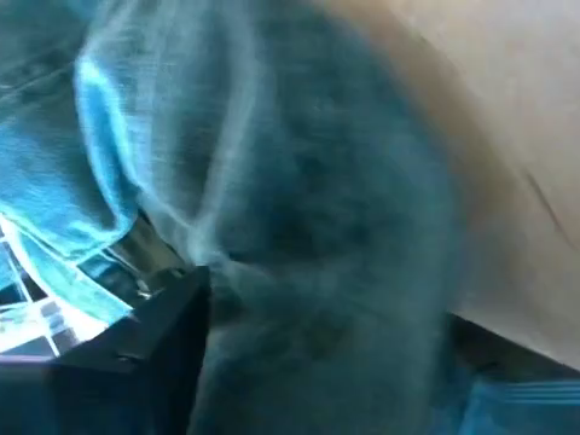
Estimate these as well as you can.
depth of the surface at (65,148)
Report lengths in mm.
110 millimeters
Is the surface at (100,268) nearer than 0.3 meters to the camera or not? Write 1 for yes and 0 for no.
1
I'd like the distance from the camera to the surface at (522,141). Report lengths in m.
0.064 meters
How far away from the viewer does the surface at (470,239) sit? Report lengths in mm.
75 millimeters
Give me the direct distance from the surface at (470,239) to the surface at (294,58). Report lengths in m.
0.050 meters
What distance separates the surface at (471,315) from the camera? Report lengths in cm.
8.0 centimeters
